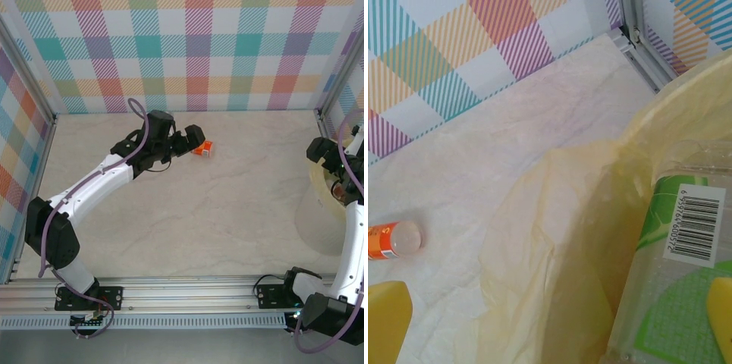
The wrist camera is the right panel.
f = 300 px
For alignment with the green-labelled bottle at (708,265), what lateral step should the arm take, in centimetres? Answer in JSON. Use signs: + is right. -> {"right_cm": 5.2}
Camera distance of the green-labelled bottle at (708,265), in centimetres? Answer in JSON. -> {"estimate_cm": 10.3}
